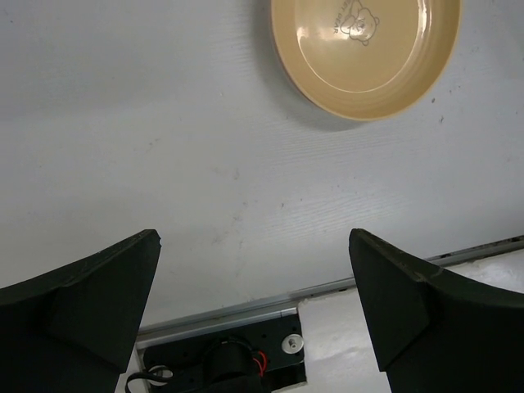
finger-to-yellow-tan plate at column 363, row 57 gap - 27 cm
